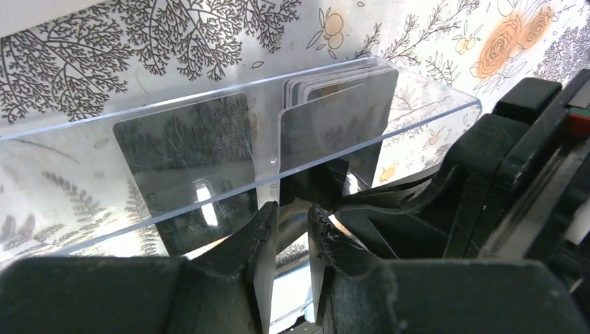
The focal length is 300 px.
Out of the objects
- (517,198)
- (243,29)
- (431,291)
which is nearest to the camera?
(431,291)

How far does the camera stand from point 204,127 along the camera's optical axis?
127 mm

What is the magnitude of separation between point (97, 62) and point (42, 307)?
0.095 metres

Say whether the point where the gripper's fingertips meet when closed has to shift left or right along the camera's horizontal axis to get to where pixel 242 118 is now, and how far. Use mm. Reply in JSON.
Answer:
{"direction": "left", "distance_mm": 22}

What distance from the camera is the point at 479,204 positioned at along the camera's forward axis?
7.6 cm

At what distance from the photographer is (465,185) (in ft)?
0.256

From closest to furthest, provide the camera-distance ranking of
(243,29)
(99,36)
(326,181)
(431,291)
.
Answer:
(431,291) → (99,36) → (243,29) → (326,181)

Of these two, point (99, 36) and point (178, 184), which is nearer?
point (99, 36)

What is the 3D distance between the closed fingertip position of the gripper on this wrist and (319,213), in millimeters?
28

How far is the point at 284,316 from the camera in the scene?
277mm

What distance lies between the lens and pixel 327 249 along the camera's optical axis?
86mm

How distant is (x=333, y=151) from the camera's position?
0.134m

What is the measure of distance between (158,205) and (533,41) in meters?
0.295

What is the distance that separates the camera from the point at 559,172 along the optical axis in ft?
0.233

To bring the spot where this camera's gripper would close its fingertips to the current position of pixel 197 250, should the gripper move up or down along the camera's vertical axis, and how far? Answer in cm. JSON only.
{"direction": "down", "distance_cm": 2.6}

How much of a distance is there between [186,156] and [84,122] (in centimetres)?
3.8

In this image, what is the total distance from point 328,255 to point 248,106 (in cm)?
7.9

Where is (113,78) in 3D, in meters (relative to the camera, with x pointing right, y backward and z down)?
(-0.065, -0.105, -0.032)

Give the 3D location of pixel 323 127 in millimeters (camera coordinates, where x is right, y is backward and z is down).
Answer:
(12, -135, -19)

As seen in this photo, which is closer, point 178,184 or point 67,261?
point 67,261

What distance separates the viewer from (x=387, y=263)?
34mm

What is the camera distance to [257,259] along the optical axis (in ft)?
0.257

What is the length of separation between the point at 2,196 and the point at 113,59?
0.066 m

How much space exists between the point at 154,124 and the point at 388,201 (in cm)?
10.3

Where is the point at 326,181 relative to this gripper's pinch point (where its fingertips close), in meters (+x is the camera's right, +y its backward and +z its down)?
(0.018, -0.011, -0.012)

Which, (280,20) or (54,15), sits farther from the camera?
(280,20)

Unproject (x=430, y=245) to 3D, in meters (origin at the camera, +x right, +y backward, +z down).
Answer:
(0.053, -0.118, 0.030)
